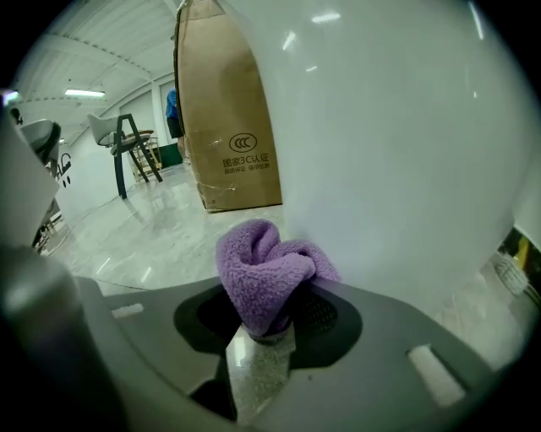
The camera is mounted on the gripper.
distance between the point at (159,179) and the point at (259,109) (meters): 1.177
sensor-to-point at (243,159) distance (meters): 0.281
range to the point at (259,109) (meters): 0.230
